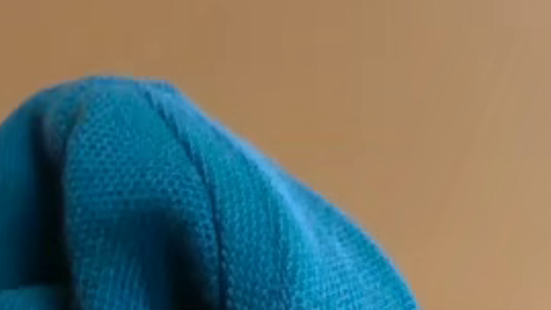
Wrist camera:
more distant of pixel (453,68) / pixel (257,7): pixel (453,68)
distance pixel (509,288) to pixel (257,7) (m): 0.306
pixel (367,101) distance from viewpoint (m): 0.370
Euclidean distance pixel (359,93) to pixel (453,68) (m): 0.054
